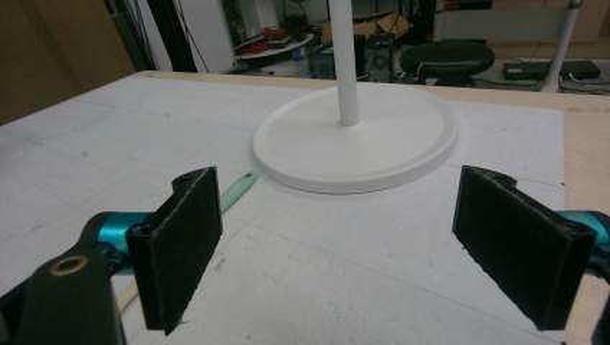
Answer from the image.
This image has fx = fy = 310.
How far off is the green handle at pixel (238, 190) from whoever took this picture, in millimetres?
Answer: 277mm
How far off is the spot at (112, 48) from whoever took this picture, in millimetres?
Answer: 1757mm
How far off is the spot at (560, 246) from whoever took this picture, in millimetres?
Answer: 62mm
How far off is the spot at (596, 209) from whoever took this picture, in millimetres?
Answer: 196mm
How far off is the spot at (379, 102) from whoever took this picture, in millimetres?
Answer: 351mm
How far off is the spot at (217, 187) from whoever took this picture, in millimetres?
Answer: 102mm
